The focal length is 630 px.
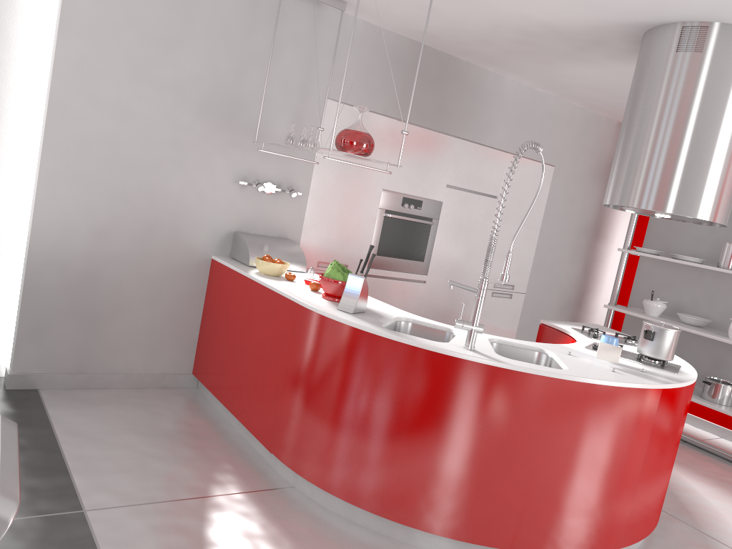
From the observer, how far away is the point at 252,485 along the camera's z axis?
3.00 meters

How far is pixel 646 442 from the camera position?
282 cm

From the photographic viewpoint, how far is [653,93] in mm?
3286

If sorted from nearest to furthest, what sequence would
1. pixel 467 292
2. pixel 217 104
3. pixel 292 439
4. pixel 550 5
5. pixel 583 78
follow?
pixel 292 439 → pixel 550 5 → pixel 217 104 → pixel 583 78 → pixel 467 292

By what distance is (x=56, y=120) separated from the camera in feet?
11.2

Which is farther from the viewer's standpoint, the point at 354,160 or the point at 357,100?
the point at 357,100

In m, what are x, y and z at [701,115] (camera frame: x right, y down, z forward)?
(1.67, -0.79, 3.15)

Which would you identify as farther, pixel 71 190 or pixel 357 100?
pixel 357 100

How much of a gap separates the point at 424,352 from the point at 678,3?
2033mm

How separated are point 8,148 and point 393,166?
2.48 m

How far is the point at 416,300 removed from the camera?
508 cm

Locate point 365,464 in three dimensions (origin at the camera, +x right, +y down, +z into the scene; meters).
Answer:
(0.00, 0.83, 2.77)

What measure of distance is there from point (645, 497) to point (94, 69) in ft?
11.6

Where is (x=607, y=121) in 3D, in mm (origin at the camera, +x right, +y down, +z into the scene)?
(2253, -1425, 5919)

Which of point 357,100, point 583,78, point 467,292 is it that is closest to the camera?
point 357,100

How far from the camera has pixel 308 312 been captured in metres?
3.01

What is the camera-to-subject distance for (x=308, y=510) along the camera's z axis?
2869 millimetres

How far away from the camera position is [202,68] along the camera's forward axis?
3774 millimetres

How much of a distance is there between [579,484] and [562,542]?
0.27m

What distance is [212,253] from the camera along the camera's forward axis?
4.05 m

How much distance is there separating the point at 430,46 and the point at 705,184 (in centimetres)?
226

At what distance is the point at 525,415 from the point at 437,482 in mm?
468

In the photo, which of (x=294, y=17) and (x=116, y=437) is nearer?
(x=116, y=437)
